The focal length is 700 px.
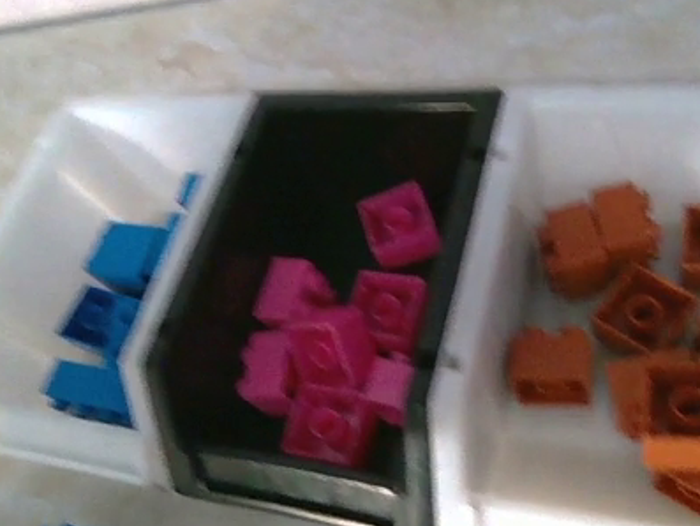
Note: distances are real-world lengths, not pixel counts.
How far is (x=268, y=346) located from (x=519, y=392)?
0.373 feet

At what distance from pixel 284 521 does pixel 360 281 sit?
11.5 centimetres

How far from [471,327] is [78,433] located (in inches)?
7.57

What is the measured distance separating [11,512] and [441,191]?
275 mm

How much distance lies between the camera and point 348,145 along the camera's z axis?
0.34 m

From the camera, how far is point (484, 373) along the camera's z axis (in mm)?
246

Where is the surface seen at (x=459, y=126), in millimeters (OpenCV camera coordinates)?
(48, -58, 301)

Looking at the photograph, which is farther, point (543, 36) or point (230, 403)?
point (543, 36)

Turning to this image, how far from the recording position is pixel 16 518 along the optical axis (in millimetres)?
363

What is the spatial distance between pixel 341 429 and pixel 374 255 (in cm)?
10.1

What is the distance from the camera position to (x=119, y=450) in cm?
31.1

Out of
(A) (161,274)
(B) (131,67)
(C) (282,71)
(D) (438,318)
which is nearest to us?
(D) (438,318)

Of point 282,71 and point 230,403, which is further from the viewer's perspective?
point 282,71

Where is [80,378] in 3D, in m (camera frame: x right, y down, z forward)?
(-0.130, 0.057, 0.350)

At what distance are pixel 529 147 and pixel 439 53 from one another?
167mm

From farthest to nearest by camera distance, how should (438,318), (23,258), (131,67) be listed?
(131,67), (23,258), (438,318)

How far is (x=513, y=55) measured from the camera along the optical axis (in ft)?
1.33

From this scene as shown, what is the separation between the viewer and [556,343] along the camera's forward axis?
269mm

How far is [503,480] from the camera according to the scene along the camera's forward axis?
0.28m

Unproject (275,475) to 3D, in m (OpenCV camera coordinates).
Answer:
(-0.029, 0.085, 0.276)

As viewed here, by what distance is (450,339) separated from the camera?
0.777ft

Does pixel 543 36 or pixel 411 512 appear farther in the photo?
pixel 543 36

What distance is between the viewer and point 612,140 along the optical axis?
0.28m
